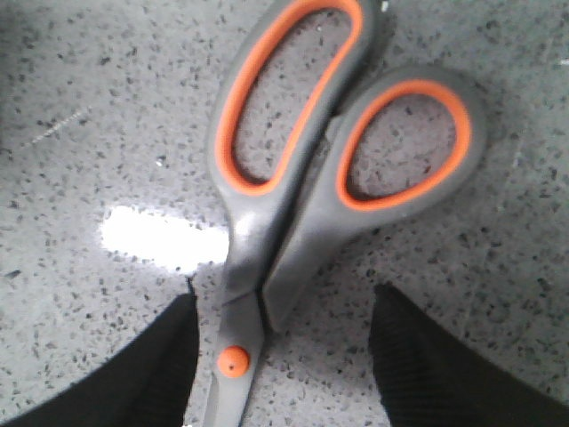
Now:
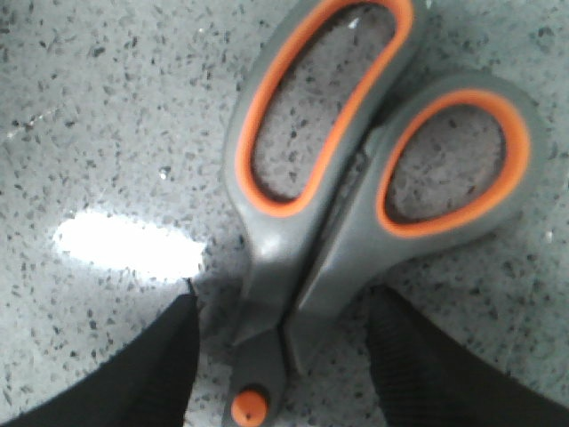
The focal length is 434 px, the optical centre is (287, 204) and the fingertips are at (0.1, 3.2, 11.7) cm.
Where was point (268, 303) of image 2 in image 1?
[247, 271]
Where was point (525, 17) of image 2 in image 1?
[474, 12]
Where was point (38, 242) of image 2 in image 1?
[59, 222]
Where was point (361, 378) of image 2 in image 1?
[333, 338]
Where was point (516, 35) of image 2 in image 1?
[465, 29]
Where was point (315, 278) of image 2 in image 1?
[286, 248]
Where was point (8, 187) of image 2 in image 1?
[34, 176]
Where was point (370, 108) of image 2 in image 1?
[329, 99]
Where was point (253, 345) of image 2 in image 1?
[236, 308]
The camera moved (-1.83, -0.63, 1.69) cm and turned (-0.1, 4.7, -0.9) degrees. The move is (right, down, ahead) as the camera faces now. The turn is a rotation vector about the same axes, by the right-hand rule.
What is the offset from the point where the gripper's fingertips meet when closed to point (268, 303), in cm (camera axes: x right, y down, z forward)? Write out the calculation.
Match in image 1: (247, 271)
Lens distortion: small
With the camera's turn undone = (247, 271) rotated by (0.1, -4.7, 0.9) degrees = (210, 270)
Parallax in x = 210 - 268 = -58 px
Pixels from centre = 210 - 287 = -77 px
Depth = (focal length * move right - pixels from centre * move ahead) / parallax = (434 * (-1.83) - (-77) * 1.69) / (-58) = (-794.22 - (-130.13)) / (-58) = -664.09 / (-58) = 11.4 cm
Right of the camera = (x - centre x) * depth / focal length = (268 - 287) * 11.4 / 434 = -0.5 cm
Down from the camera = (y - centre y) * depth / focal length = (303 - 204) * 11.4 / 434 = 2.6 cm
Offset = (right, down, depth) - fingertips = (-0.5, 2.6, 11.4) - (0.1, 3.2, 11.7) = (-0.6, -0.6, -0.3) cm
Between the fingers? yes
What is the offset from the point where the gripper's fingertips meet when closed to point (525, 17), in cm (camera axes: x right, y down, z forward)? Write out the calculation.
Match in image 1: (474, 12)
Lens distortion: small
With the camera's turn undone = (474, 12) rotated by (0.1, -4.7, 0.9) degrees = (436, 20)
Parallax in x = 436 - 525 = -89 px
Pixels from centre = 436 - 287 = 149 px
Depth = (focal length * move right - pixels from centre * move ahead) / parallax = (434 * (-1.83) - 149 * 1.69) / (-89) = (-794.22 - 251.81) / (-89) = -1046.03 / (-89) = 11.8 cm
Right of the camera = (x - centre x) * depth / focal length = (525 - 287) * 11.8 / 434 = 6.5 cm
Down from the camera = (y - centre y) * depth / focal length = (17 - 204) * 11.8 / 434 = -5.1 cm
Offset = (right, down, depth) - fingertips = (6.5, -5.1, 11.8) - (0.1, 3.2, 11.7) = (6.4, -8.3, 0.1) cm
Between the fingers? no
